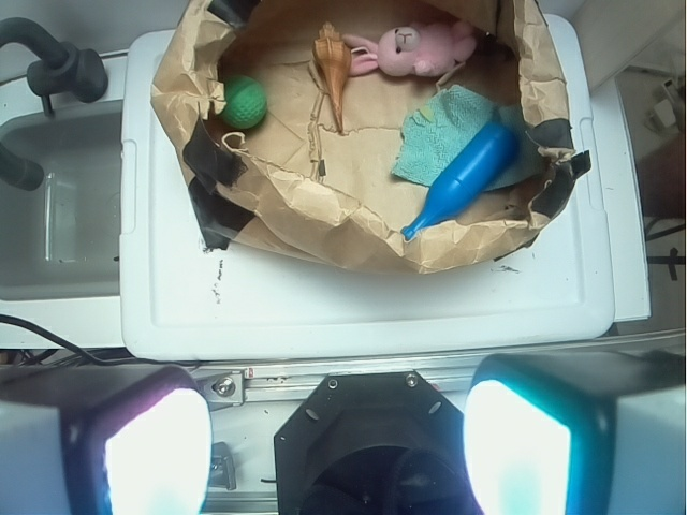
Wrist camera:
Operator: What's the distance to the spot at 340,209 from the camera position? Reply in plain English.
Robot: That's 180 millimeters.
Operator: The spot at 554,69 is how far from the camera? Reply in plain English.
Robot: Somewhere near 190 millimeters.
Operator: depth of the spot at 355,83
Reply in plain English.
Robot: Roughly 292 millimeters from the viewpoint.
